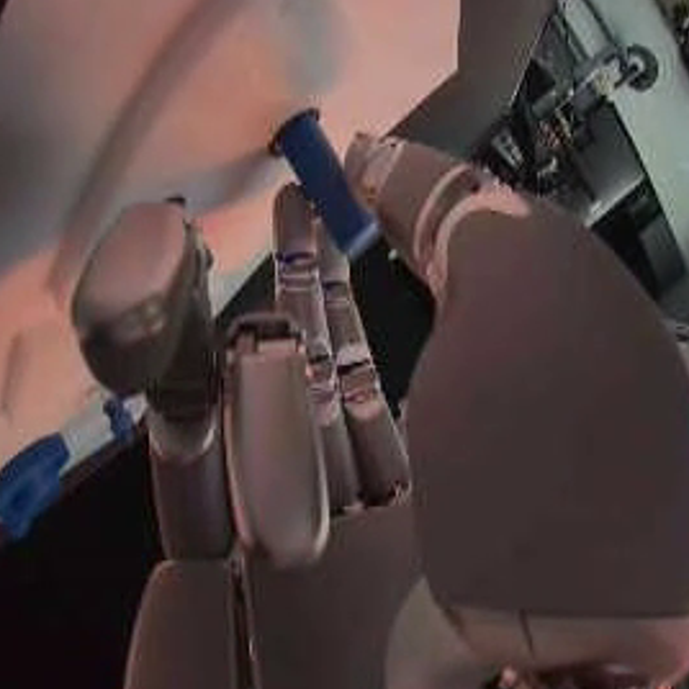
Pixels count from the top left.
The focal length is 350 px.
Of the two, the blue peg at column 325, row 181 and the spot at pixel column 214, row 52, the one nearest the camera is the spot at pixel column 214, row 52.
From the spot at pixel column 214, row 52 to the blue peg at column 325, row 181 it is 61 mm.
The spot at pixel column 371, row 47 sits 114 mm from the camera.
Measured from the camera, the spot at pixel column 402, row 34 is 118 mm away.
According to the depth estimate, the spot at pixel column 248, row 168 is 125 mm from the camera.
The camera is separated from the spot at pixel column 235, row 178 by 123 mm.
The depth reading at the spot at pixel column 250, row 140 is 111 mm.
